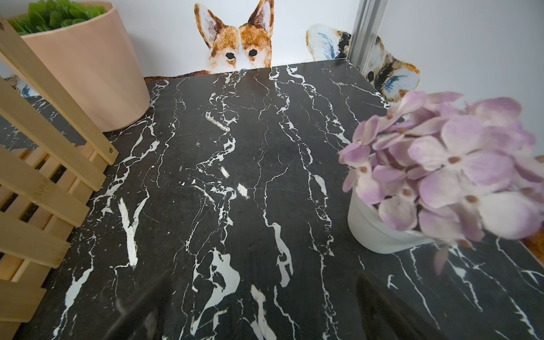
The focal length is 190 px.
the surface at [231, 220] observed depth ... 18.9 centimetres
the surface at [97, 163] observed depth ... 22.7 centimetres
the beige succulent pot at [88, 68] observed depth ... 22.0 centimetres
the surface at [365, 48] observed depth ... 39.9 centimetres
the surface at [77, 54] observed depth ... 20.7 centimetres
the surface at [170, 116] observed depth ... 29.7 centimetres
